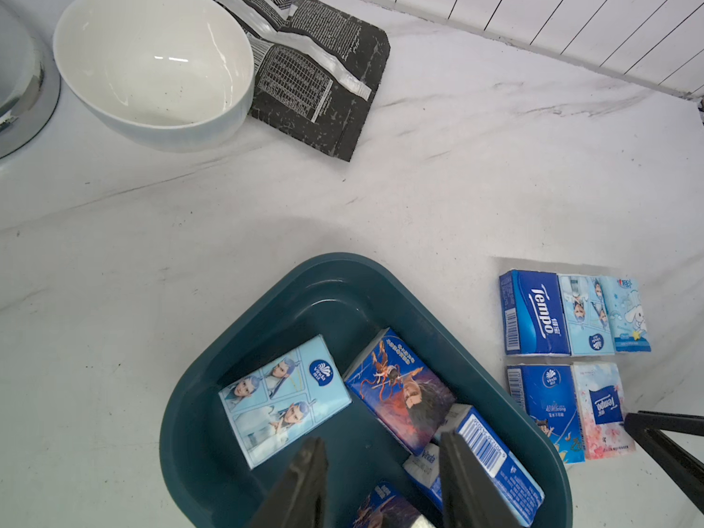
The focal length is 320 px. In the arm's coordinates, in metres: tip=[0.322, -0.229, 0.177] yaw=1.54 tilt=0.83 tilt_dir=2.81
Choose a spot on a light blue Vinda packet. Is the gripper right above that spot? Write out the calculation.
Light blue Vinda packet: pixel (283, 399)
Where the gripper would land: (315, 408)
Error right in the picture ≈ -0.020 m
Error up in the picture ≈ 0.005 m
Picture right, in the arm's axes = (cos(yaw), sin(yaw)) = (cos(1.54), sin(1.54)) = (0.031, 1.000)
Picture up, in the arm's axes = (-sin(yaw), cos(yaw)) = (-1.000, 0.031)
Move = error right · picture right + error up · picture up = -0.020 · (0.031, 1.000) + 0.005 · (-1.000, 0.031) = (-0.006, -0.020) m
Target = tip + move = (0.322, -0.229) + (-0.006, -0.020) = (0.316, -0.249) m
Length of the move = √((-0.006)² + (-0.020)²) = 0.021 m
Lined up (within 0.02 m)? 0.021 ≥ 0.02, so no
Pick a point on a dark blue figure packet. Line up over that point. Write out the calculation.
Dark blue figure packet: pixel (395, 389)
Where the gripper would land: (315, 408)
Error right in the picture ≈ 0.057 m
Error up in the picture ≈ 0.010 m
Picture right, in the arm's axes = (cos(yaw), sin(yaw)) = (cos(1.54), sin(1.54)) = (0.031, 1.000)
Picture up, in the arm's axes = (-sin(yaw), cos(yaw)) = (-1.000, 0.031)
Move = error right · picture right + error up · picture up = 0.057 · (0.031, 1.000) + 0.010 · (-1.000, 0.031) = (-0.008, 0.057) m
Target = tip + move = (0.322, -0.229) + (-0.008, 0.057) = (0.314, -0.172) m
Length of the move = √((-0.008)² + 0.057²) = 0.058 m
Already lined up (within 0.02 m)? 0.058 ≥ 0.02, so no
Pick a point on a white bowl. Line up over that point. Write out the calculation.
White bowl: pixel (150, 60)
Where the gripper would land: (315, 408)
Error right in the picture ≈ -0.142 m
Error up in the picture ≈ 0.243 m
Picture right, in the arm's axes = (cos(yaw), sin(yaw)) = (cos(1.54), sin(1.54)) = (0.031, 1.000)
Picture up, in the arm's axes = (-sin(yaw), cos(yaw)) = (-1.000, 0.031)
Move = error right · picture right + error up · picture up = -0.142 · (0.031, 1.000) + 0.243 · (-1.000, 0.031) = (-0.247, -0.134) m
Target = tip + move = (0.322, -0.229) + (-0.247, -0.134) = (0.075, -0.363) m
Length of the move = √((-0.247)² + (-0.134)²) = 0.281 m
Already lined up (within 0.02 m)? 0.281 ≥ 0.02, so no
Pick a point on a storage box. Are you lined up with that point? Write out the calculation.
Storage box: pixel (323, 302)
Where the gripper would land: (315, 408)
Error right in the picture ≈ 0.007 m
Error up in the picture ≈ 0.072 m
Picture right, in the arm's axes = (cos(yaw), sin(yaw)) = (cos(1.54), sin(1.54)) = (0.031, 1.000)
Picture up, in the arm's axes = (-sin(yaw), cos(yaw)) = (-1.000, 0.031)
Move = error right · picture right + error up · picture up = 0.007 · (0.031, 1.000) + 0.072 · (-1.000, 0.031) = (-0.072, 0.009) m
Target = tip + move = (0.322, -0.229) + (-0.072, 0.009) = (0.250, -0.220) m
Length of the move = √((-0.072)² + 0.009²) = 0.073 m
Lined up (within 0.02 m)? 0.073 ≥ 0.02, so no
